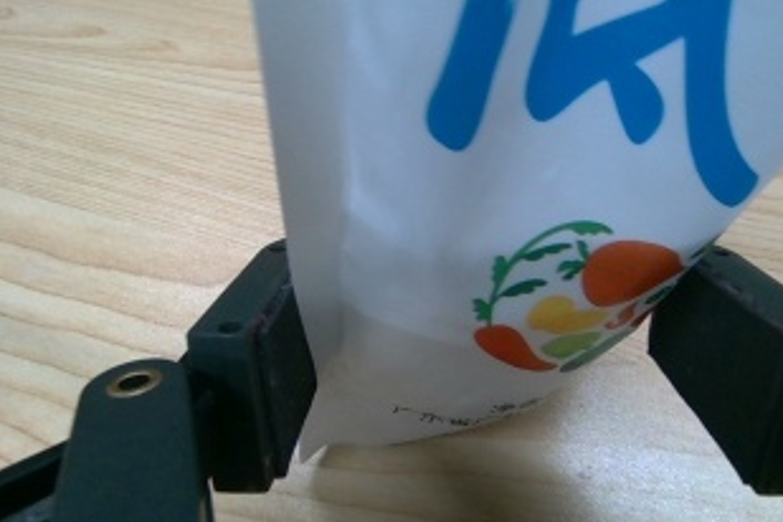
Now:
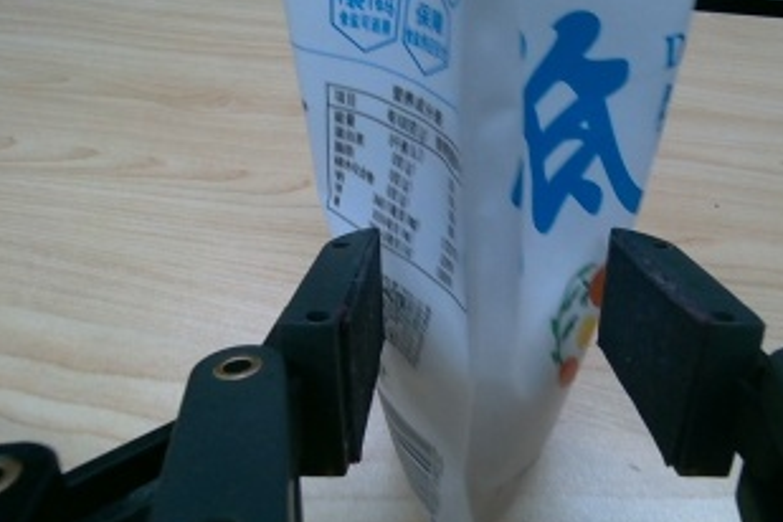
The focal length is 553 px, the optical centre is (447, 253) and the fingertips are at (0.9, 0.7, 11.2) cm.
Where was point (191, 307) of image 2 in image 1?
[201, 203]
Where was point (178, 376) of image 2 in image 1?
[182, 277]
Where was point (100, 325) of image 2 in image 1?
[96, 215]
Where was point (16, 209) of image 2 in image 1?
[10, 84]
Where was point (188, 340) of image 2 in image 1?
[195, 238]
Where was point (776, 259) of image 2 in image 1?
out of view
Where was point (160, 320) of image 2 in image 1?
[166, 214]
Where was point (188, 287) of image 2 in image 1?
[199, 181]
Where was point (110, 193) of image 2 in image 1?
[116, 75]
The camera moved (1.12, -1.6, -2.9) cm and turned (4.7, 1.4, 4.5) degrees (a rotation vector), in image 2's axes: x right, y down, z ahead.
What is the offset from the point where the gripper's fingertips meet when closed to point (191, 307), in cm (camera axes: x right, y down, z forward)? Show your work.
Same point in image 1: (201, 203)
Lens distortion: small
Without the rotation = (201, 203) rotated by (-4.7, -1.4, -4.5) degrees = (184, 268)
Disparity in y = 268 − 307 = -39 px
Pixels from centre = 268 − 253 = 15 px
Depth = (focal length × move down − pixels from centre × move ahead) / disparity = (553 × (-1.6) − 15 × (-2.9)) / (-39) = (-884.8 − (-43.5)) / (-39) = -841.3 / (-39) = 21.6 cm
Right of the camera = (x − centre x) × depth / focal length = (191 − 447) × 21.6 / 553 = -10.0 cm
Down from the camera = (y − centre y) × depth / focal length = (307 − 253) × 21.6 / 553 = 2.1 cm
From the fingertips = (right, down, depth) − fingertips = (-10.0, 2.1, 21.6) − (0.9, 0.7, 11.2) = (-10.9, 1.4, 10.4) cm
If I closed now, would that point be between the fingertips? no
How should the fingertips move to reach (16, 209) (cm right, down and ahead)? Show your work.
Same point in image 1: (10, 84)
Lens distortion: small
Without the rotation = (10, 84) rotated by (-4.7, -1.4, -4.5) degrees = (-14, 165)
Disparity in y = 165 − 209 = -44 px
Pixels from centre = 165 − 253 = -88 px
Depth = (focal length × move down − pixels from centre × move ahead) / disparity = (553 × (-1.6) − (-88) × (-2.9)) / (-44) = (-884.8 − 255.2) / (-44) = -1140 / (-44) = 25.9 cm
Right of the camera ≈ -20.4 cm
Down from the camera ≈ -2.1 cm
From the fingertips = (right, down, depth) − fingertips = (-20.4, -2.1, 25.9) − (0.9, 0.7, 11.2) = (-21.3, -2.8, 14.7) cm
If I closed now, would that point be between the fingertips? no
